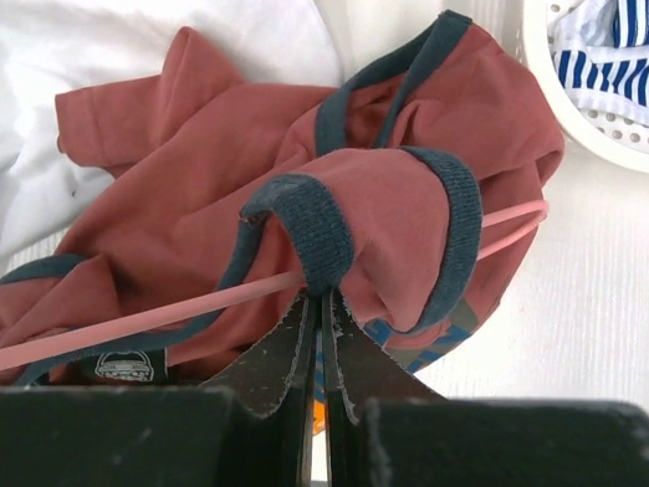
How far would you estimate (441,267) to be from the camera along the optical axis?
153 millimetres

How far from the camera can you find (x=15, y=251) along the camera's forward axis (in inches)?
12.58

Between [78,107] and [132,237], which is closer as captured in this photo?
[132,237]

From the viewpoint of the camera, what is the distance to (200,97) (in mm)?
260

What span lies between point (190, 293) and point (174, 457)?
226mm

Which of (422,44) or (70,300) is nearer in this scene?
(70,300)

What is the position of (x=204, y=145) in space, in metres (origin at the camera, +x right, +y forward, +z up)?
(-0.062, 0.253, 0.051)

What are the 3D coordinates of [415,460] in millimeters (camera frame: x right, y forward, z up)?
(6, 31, -14)

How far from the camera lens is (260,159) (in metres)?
0.26

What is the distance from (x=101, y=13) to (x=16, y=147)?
0.10 meters

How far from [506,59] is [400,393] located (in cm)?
21.9

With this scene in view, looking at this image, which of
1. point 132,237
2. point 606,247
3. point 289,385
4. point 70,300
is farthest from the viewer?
point 606,247

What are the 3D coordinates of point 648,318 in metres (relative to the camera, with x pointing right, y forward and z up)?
(0.214, 0.316, -0.050)

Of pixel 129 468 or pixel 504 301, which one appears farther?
pixel 504 301

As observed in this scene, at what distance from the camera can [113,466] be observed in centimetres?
3.1

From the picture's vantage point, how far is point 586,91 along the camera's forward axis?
11.64 inches

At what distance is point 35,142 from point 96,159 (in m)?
0.06

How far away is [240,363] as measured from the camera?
90 millimetres

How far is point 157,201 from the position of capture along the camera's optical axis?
257 millimetres

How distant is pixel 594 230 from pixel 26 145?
37.0cm

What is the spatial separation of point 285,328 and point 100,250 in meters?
0.19

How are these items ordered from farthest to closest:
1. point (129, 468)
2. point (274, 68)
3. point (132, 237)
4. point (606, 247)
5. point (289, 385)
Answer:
point (606, 247), point (274, 68), point (132, 237), point (289, 385), point (129, 468)

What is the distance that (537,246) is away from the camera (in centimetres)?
31.7
